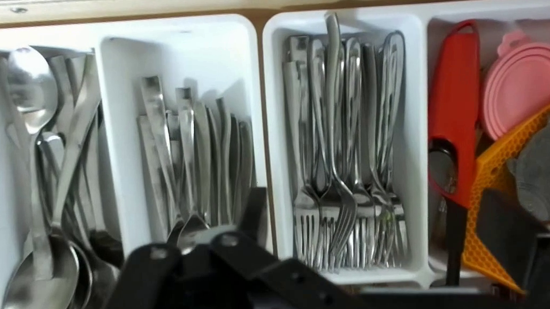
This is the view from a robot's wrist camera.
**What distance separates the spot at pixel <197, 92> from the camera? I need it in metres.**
0.35

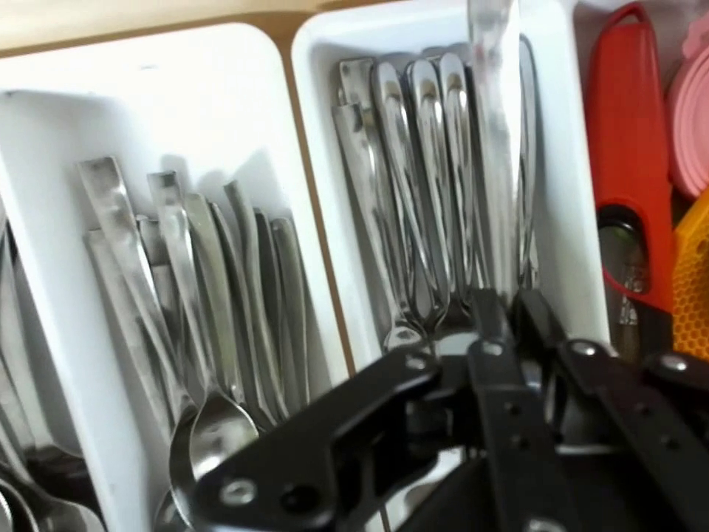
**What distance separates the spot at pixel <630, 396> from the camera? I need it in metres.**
0.10

